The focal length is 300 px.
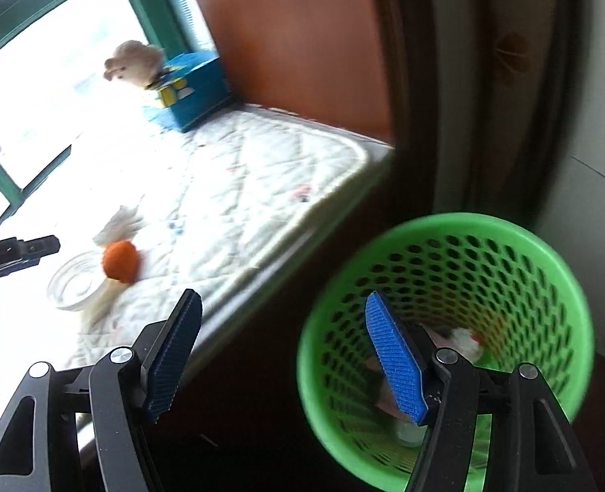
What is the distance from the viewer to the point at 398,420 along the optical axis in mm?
357

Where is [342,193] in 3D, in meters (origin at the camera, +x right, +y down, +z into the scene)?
(0.038, -0.049, 0.279)

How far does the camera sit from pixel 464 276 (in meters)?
0.334

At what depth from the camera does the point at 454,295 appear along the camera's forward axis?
14.39 inches

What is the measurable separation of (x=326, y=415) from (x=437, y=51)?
0.364 metres

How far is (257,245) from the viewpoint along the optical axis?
265 millimetres

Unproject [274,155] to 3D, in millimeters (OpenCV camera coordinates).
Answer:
(-31, -104, 337)

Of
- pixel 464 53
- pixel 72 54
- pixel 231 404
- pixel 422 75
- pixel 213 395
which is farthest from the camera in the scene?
pixel 72 54

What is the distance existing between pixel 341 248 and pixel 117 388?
26.8 centimetres

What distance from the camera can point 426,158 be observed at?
1.131 ft

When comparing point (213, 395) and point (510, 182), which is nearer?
point (213, 395)

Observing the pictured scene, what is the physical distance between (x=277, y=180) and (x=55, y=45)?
78.1 cm

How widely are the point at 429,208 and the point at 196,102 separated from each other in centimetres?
40.3

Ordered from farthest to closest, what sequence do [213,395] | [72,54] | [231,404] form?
[72,54] → [231,404] → [213,395]

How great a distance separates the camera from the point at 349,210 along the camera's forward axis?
294mm

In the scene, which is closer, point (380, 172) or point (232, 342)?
point (232, 342)

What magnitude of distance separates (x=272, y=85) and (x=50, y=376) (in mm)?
403

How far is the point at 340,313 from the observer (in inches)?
12.23

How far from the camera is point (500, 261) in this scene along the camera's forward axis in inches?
11.15

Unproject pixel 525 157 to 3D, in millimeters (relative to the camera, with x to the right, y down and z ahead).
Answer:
(473, -170, 488)

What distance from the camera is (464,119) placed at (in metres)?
0.491

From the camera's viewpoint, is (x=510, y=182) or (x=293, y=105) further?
(x=510, y=182)

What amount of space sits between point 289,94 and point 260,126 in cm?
6.0
